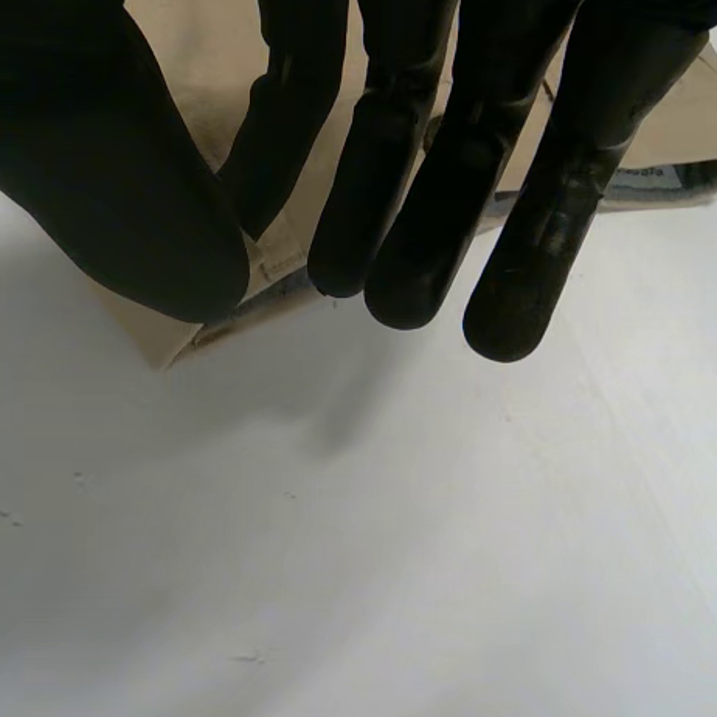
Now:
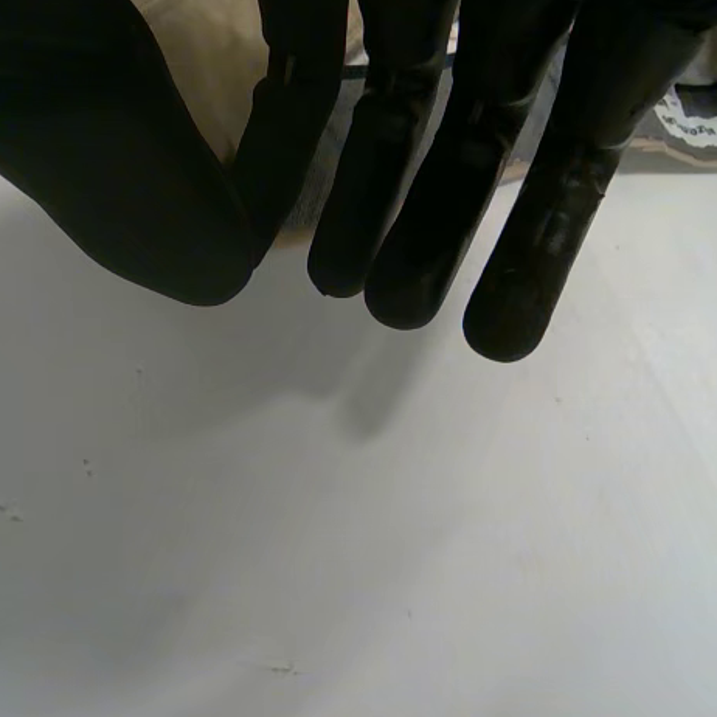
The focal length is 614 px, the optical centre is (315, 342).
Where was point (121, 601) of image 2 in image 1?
[107, 601]
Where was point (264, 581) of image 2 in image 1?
[237, 585]
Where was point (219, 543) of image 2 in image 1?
[196, 551]
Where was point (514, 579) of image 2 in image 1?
[466, 586]
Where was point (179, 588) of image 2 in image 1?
[159, 591]
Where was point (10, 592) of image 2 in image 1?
[8, 592]
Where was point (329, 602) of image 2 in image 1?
[295, 605]
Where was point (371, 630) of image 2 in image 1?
[333, 631]
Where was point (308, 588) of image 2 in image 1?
[276, 592]
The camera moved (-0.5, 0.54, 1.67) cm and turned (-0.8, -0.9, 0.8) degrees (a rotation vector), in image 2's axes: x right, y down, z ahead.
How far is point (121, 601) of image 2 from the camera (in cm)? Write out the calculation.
Same point in image 1: (107, 601)
Lens distortion: small
Without the rotation = (107, 601) rotated by (0.8, 0.9, -0.8) degrees = (122, 592)
Disparity in y = 592 - 601 = -9 px, too small to triangulate
Estimated depth ≈ 12.7 cm
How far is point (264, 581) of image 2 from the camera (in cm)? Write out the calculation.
Same point in image 1: (237, 585)
Lens distortion: small
Without the rotation = (237, 585) rotated by (0.8, 0.9, -0.8) degrees = (250, 576)
Disparity in x = 250 - 264 = -14 px
Pixels from centre = 250 - 315 = -65 px
Depth = (focal length · move right - pixels from centre · move ahead) / disparity = (614 · (-0.5) - (-65) · 1.67) / (-14) = (-307 - (-108.55)) / (-14) = -198.45 / (-14) = 14.2 cm
